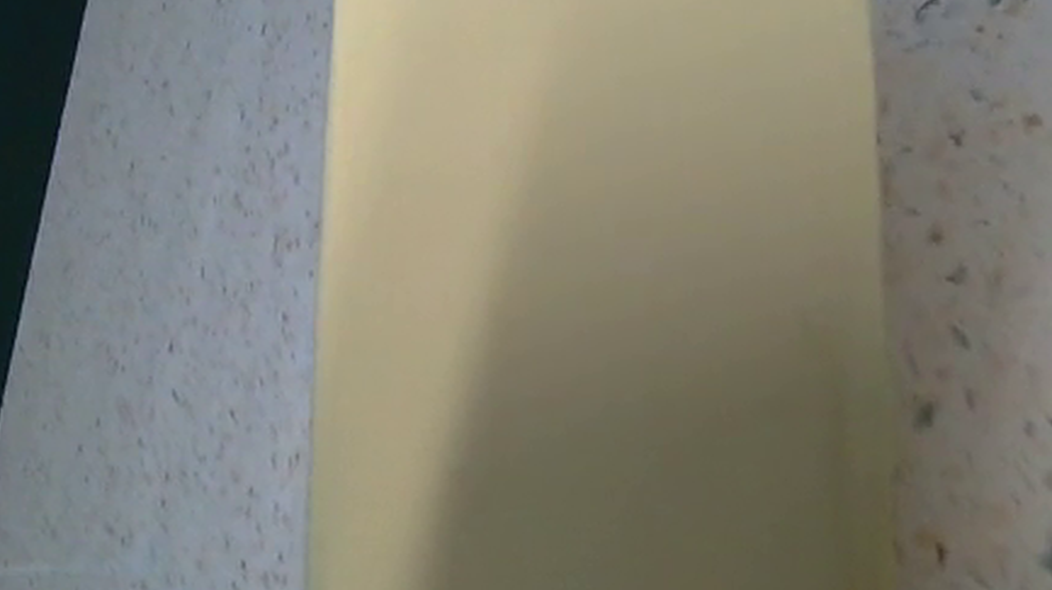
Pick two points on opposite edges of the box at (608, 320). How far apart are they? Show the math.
True size ≈ 3.8 cm
Edges: (319, 320), (883, 320)
Size in the image = 883 − 319 = 564 px
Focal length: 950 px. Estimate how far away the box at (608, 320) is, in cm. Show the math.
Distance = focal length × true size ÷ size in the image = 950 × 3.8 ÷ 564 = 6.4 cm
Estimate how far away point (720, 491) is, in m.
0.061
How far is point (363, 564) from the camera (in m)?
0.063
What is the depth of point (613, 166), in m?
0.063
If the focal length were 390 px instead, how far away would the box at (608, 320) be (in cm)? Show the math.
Distance = focal length × true size ÷ size in the image = 390 × 3.8 ÷ 564 = 2.6 cm
